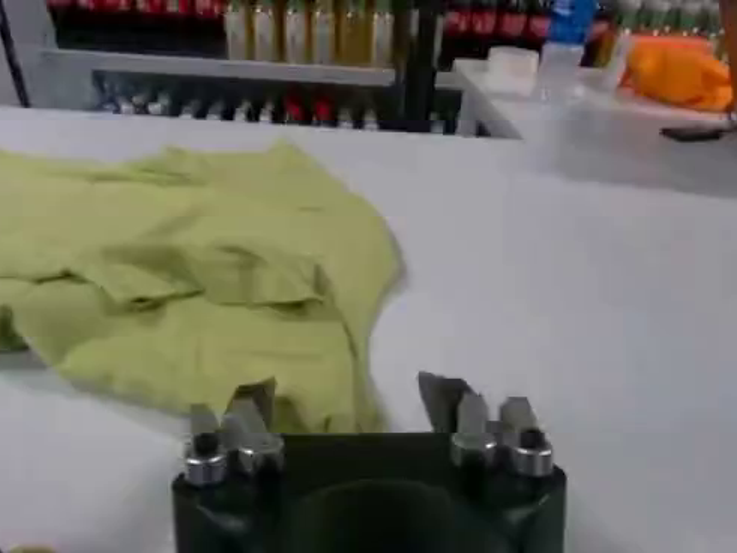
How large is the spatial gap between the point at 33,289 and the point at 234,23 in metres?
1.109

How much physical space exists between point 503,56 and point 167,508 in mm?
1050

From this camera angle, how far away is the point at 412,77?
118.9 cm

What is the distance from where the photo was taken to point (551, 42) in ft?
2.682

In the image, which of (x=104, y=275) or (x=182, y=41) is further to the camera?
(x=182, y=41)

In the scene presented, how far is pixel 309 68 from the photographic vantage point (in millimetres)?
1238

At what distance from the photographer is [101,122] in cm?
59.0

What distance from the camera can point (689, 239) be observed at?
456 mm

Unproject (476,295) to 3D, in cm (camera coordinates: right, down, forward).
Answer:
(7.4, 1.3, 35.1)

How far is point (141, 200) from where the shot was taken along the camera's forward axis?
41.9 centimetres

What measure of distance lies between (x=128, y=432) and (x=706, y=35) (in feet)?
5.241

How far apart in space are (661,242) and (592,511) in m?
0.305

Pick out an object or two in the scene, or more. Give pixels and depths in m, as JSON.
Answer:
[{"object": "T-shirt", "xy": [126, 269], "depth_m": 0.314}, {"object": "orange cloth", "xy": [673, 68], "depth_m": 0.888}]

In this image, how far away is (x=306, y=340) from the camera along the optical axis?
11.55 inches

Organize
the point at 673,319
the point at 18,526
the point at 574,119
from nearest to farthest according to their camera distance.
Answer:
the point at 18,526, the point at 673,319, the point at 574,119

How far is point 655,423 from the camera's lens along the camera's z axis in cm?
26.6

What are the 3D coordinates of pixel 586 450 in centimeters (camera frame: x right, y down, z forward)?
(10.6, 8.5, 24.6)

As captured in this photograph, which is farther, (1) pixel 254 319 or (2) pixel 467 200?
(2) pixel 467 200
